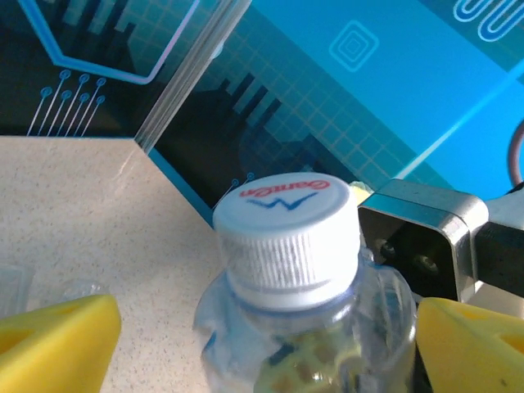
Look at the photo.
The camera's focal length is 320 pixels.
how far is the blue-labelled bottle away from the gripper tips The blue-labelled bottle sits 0.6 inches from the gripper's fingertips.
